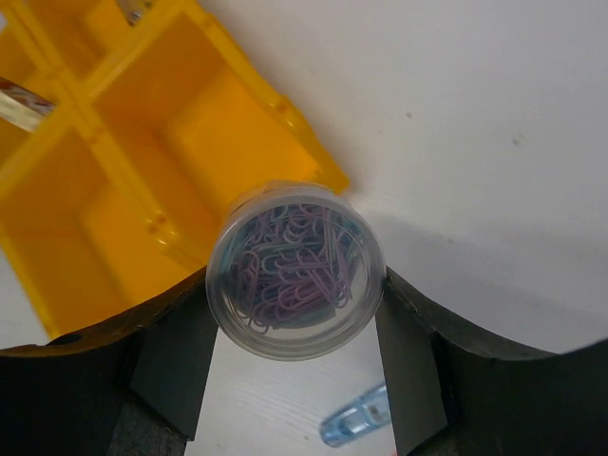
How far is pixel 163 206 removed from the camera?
0.850ft

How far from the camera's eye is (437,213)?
0.28m

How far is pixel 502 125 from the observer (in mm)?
279

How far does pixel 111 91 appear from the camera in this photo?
0.28 m

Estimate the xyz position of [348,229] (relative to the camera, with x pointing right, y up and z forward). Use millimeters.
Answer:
(12, -1, 130)

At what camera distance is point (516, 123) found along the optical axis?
276 mm

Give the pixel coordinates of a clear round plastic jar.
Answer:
(294, 283)

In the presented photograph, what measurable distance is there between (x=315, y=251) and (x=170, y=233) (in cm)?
15.4

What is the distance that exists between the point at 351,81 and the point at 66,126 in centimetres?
22.8

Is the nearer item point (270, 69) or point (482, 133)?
point (482, 133)

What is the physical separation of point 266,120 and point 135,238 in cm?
16.5

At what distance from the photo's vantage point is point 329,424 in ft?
0.94

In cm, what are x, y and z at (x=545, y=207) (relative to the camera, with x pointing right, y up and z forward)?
(16.8, 1.3, 26.6)

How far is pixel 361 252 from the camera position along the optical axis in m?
0.13

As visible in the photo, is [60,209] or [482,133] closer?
[482,133]

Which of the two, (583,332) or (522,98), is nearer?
(583,332)

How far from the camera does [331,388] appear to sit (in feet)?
0.96

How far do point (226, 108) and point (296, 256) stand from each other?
0.25 metres
